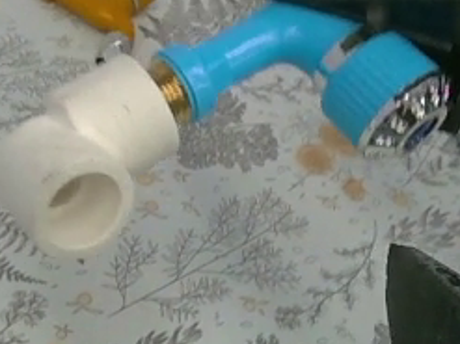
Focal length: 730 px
Identify the orange faucet and give its position relative to the camera as x, y, z in metres, using the axes x right, y down, z forward.
[-0.072, -0.138, 0.595]
Relative to the camera, what is the 3D location of the white elbow fitting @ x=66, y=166? Give three values in metres along the axes x right, y down, z forward.
[-0.038, -0.003, 0.209]
